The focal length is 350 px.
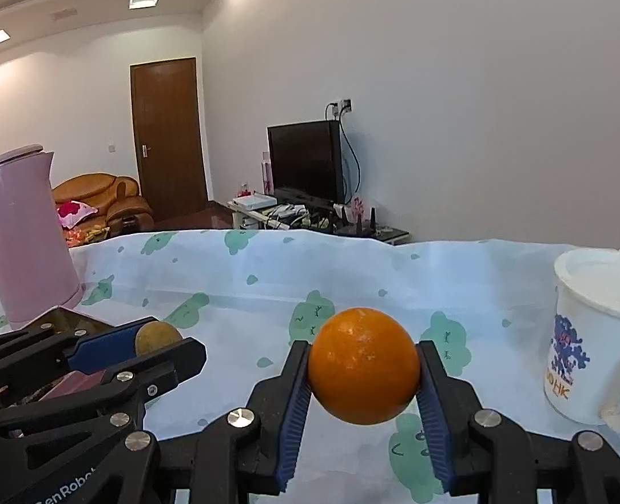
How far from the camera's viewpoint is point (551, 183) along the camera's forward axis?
93.8 cm

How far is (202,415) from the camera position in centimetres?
22.6

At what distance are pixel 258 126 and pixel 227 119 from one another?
0.81 m

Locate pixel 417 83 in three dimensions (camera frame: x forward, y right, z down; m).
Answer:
(1.318, 0.432, -0.719)

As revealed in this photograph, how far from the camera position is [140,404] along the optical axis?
0.11 meters

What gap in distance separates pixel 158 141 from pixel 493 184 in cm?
393.0

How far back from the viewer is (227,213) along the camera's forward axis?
390.7 centimetres

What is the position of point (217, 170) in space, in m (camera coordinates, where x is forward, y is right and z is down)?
(3.921, -1.095, -0.935)

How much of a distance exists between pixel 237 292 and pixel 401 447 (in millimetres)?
240

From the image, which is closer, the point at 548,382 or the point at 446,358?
the point at 548,382

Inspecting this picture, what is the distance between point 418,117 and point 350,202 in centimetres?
63.2

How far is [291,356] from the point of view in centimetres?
11.0

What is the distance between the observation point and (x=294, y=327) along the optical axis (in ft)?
1.05

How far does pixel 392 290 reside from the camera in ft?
1.02

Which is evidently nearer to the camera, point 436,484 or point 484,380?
point 436,484

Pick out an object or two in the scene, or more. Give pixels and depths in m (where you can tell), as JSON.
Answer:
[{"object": "pink kettle", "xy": [21, 233]}, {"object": "white mug", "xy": [608, 340], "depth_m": 0.133}, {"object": "cloud-print tablecloth", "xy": [254, 301], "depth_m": 0.357}]

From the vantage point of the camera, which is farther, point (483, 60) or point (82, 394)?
point (483, 60)

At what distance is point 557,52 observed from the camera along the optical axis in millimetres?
774
